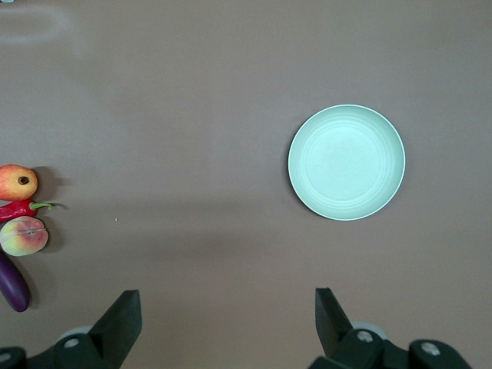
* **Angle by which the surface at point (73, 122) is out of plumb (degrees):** 90 deg
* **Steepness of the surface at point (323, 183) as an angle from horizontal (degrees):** 1 deg
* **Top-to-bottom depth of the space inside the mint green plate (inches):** 0.6 inches
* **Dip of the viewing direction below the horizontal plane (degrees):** 85 deg
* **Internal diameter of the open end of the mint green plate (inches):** 8.4 inches
